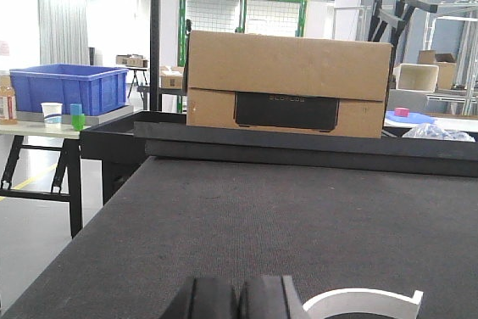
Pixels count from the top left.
Is the cardboard box at pixel (253, 82) thinner than 0.5 m across? Return a boolean.
true
What depth direction, closer to the camera or farther from it, takes the bottle to the cardboard box at pixel (253, 82)?
closer
Can you tell me if the bottle is right or left of the cardboard box at pixel (253, 82) in this shot?
left
Is the cardboard box at pixel (253, 82) at a smaller or larger distance from the camera than the blue bin at pixel (93, 86)? Say closer or farther.
closer
Relative to the bottle, which way is the blue bin at pixel (93, 86) in the photo: right or left?
right
